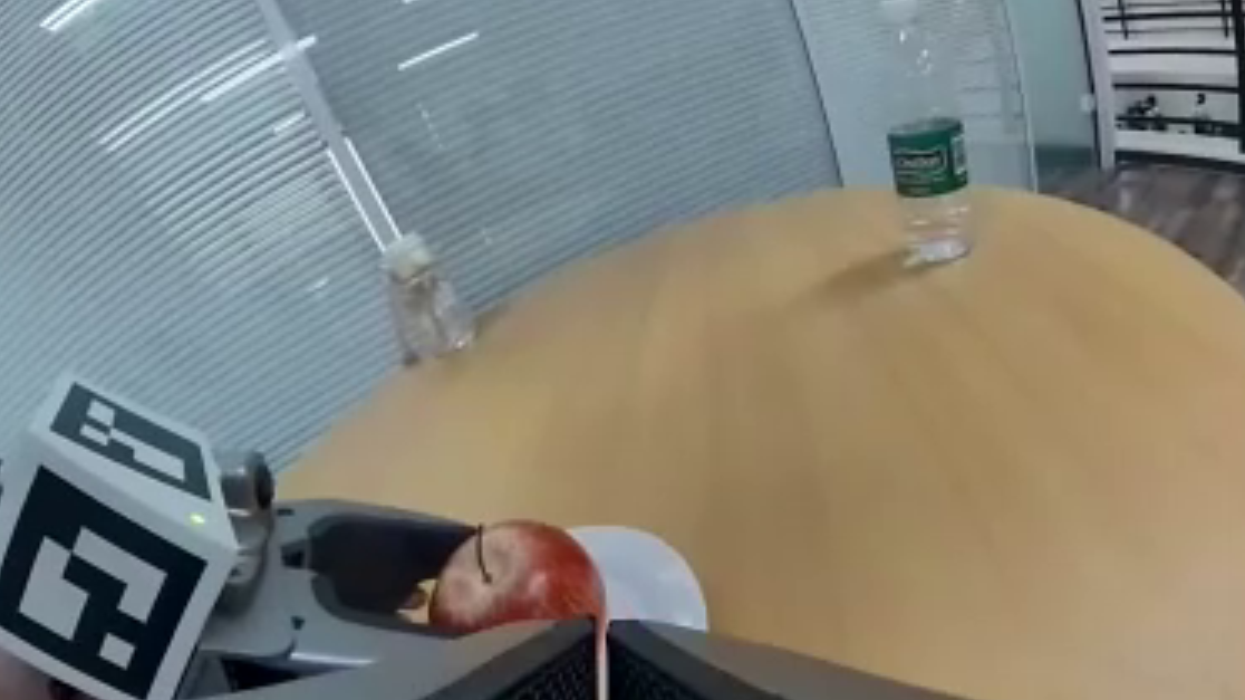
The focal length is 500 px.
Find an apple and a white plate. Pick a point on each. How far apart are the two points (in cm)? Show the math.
Apple: pixel (520, 571), depth ≈ 19.5 cm
White plate: pixel (647, 577), depth ≈ 24.8 cm
Offset across the image ≈ 6.2 cm
Depth offset = 24.8 − 19.5 = 5.3 cm
Total distance = √(offset across the image² + depth offset²) = √(6.2² + 5.3²) = 8.2 cm
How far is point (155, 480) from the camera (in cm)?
11.3
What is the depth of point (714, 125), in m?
1.059
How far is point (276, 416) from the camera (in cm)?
89.6
